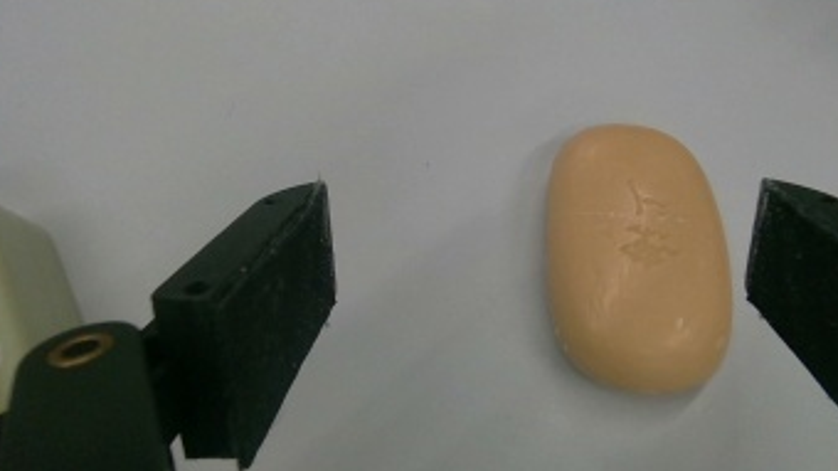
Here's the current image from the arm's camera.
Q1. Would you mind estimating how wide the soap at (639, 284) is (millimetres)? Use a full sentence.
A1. The soap at (639, 284) is approximately 54 millimetres in width.

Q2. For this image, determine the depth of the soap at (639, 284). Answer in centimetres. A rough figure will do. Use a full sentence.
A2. The soap at (639, 284) has a depth from the camera of 16 centimetres.

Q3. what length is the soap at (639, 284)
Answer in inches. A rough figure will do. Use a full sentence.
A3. The true length of the soap at (639, 284), not its pixel size, is 3 inches.

